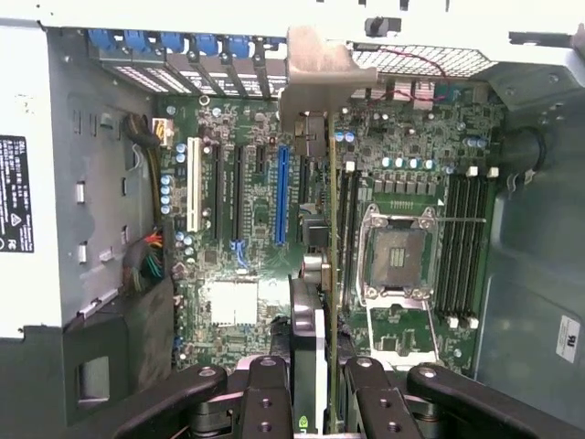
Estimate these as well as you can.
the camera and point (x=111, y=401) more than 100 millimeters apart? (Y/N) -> Y.
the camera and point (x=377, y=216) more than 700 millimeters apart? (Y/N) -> N.
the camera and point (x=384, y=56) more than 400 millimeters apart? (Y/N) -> N.
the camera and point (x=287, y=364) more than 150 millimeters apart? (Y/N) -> N.
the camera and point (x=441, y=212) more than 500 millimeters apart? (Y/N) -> N.
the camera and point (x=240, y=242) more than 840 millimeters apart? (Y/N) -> N.
